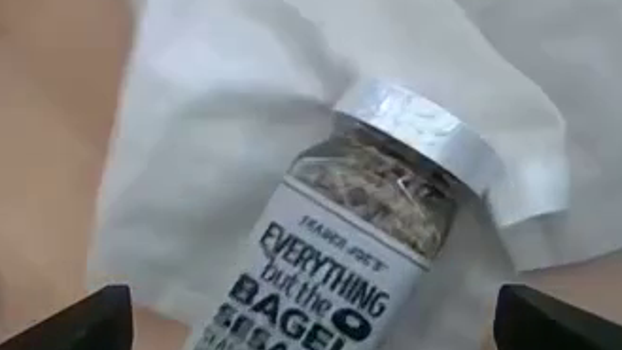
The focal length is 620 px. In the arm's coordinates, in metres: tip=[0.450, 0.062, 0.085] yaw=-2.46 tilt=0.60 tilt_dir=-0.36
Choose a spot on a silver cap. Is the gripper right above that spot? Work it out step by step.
Silver cap: pixel (409, 131)
Where the gripper would land: (361, 308)
Error right in the image ≈ 0.012 m
Error up in the image ≈ 0.040 m
Image right, in the arm's axes = (cos(yaw), sin(yaw)) = (cos(-2.46), sin(-2.46)) = (-0.777, -0.630)
Image up, in the arm's axes = (-sin(yaw), cos(yaw)) = (0.630, -0.777)
Move = error right × image right + error up × image up = 0.012 × (-0.777, -0.630) + 0.040 × (0.630, -0.777) = (0.016, -0.039) m
Goal = tip + move = (0.450, 0.062) + (0.016, -0.039) = (0.466, 0.023) m
Length of the move = √(0.016² + (-0.039)²) = 0.042 m
Lined up (within 0.02 m)? 0.042 ≥ 0.02, so no
